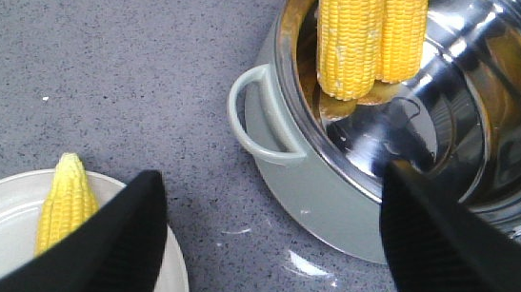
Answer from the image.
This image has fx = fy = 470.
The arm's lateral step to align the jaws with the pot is 19 cm right.
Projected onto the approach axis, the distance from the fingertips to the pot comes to 26 cm.
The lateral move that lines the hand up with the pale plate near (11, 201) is 19 cm left.
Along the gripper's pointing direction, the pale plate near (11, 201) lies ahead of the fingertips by 20 cm.
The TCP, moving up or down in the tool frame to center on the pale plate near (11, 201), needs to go 14 cm down.
